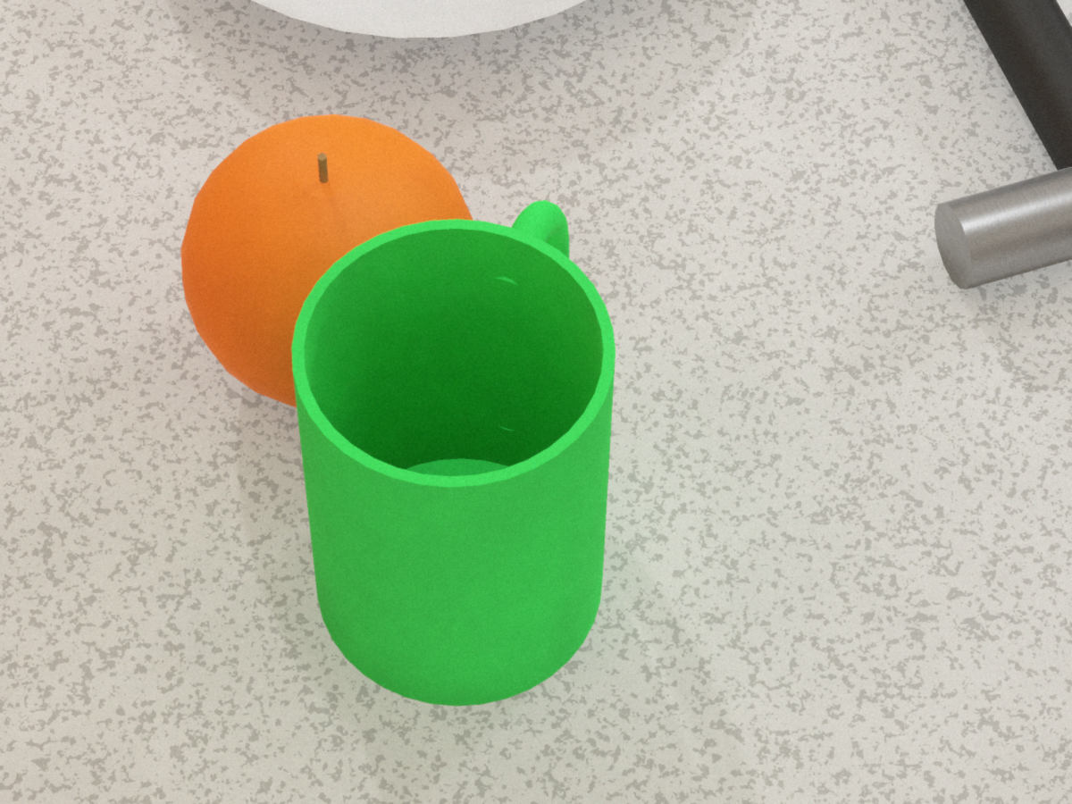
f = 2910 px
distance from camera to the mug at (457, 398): 80.5 centimetres
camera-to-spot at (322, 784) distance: 77.9 centimetres
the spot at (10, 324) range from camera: 86.0 centimetres
